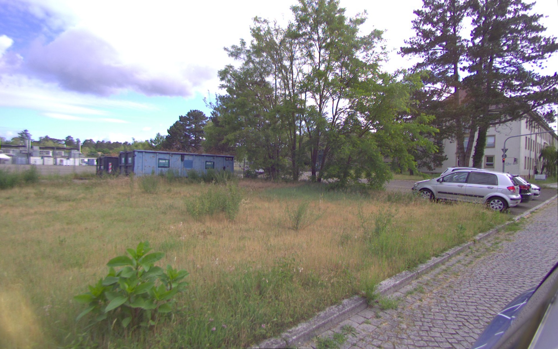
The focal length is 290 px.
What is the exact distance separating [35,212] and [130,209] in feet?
7.49

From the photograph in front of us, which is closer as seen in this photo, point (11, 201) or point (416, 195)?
point (11, 201)

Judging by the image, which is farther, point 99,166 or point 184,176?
point 99,166

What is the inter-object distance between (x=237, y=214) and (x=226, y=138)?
26.3 ft

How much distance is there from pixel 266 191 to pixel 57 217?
7.12 m

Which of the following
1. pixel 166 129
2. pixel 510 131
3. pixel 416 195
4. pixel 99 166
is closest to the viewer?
pixel 416 195

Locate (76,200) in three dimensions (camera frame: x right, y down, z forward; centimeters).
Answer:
(-680, 96, 987)

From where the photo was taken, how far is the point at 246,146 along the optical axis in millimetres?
15180

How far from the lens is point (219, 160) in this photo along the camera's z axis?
1905 cm

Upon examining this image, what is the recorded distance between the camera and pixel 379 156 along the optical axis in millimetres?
13635

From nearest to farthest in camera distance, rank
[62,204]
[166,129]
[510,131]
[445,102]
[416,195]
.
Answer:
1. [62,204]
2. [416,195]
3. [445,102]
4. [510,131]
5. [166,129]

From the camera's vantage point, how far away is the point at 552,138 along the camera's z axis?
74.7m

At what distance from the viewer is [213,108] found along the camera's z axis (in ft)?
62.9

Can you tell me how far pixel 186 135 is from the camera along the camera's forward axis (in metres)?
79.2

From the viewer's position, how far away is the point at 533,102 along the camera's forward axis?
78.0 feet

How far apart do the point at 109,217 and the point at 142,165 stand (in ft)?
29.1

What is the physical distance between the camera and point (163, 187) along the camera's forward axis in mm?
12897

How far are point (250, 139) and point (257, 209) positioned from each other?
23.2ft

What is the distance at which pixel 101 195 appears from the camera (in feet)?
33.5

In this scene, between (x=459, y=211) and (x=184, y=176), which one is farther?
(x=184, y=176)

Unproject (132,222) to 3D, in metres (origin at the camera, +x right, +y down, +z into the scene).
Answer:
(-3.38, 1.18, 6.85)

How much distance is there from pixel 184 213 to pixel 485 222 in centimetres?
765

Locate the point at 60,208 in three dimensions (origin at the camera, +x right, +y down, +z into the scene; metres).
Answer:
(-6.24, 1.06, 8.37)
